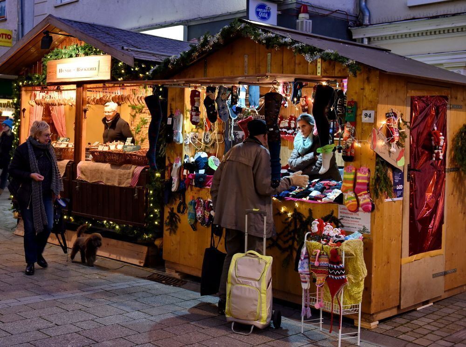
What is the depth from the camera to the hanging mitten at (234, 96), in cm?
798.8
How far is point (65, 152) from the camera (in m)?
11.117
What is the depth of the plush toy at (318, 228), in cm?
628.5
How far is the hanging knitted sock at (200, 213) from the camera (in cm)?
811.7
